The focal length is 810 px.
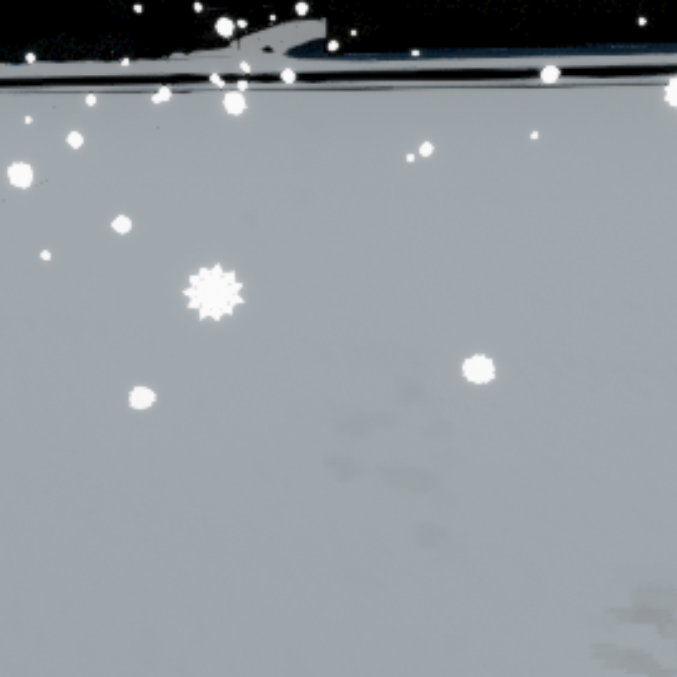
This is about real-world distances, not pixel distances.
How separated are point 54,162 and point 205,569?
8881 millimetres

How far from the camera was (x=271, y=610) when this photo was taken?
3.31 meters

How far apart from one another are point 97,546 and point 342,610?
125 cm

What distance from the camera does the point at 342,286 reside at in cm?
654

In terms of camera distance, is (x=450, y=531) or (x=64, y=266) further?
(x=64, y=266)

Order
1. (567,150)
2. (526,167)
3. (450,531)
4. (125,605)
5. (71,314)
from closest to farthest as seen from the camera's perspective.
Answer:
(125,605) < (450,531) < (71,314) < (526,167) < (567,150)

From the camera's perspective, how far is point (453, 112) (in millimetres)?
12665

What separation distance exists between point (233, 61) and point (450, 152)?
28.2 ft

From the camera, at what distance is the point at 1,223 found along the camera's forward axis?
8644 mm

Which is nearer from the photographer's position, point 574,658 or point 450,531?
point 574,658

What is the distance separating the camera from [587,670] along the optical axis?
9.78ft

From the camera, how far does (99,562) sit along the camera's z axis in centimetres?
362

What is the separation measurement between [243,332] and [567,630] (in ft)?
11.0

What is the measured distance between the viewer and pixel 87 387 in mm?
5190

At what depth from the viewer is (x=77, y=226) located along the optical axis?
27.6ft

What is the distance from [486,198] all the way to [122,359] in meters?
4.54

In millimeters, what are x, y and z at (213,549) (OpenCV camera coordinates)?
(-591, 992, 3688)

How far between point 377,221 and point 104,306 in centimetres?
291

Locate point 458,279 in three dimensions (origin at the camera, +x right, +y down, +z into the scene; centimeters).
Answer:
(94, -45, 657)

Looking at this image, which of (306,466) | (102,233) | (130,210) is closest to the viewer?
(306,466)

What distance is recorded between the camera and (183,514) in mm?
3931

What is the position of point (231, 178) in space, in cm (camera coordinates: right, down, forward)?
(-131, -190, 985)

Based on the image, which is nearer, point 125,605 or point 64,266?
point 125,605
